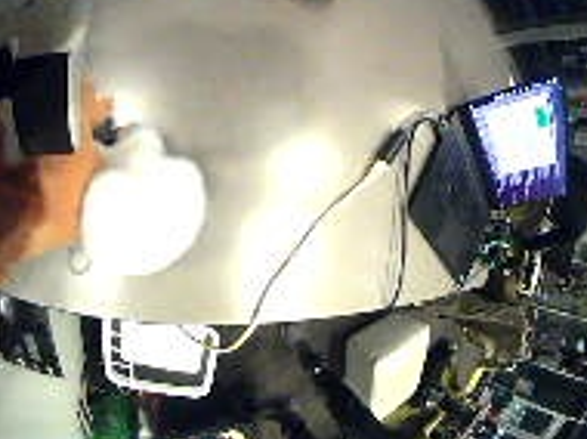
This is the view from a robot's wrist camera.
What's the depth of point column 468, row 316 in this frame?

1.009 m

What's the depth of point column 230, row 115 in this frame?

0.199 m

What's the depth of point column 254, row 285 in this frame?

0.236 m

What's the depth of point column 396, row 353 in this frame?

1.016 m

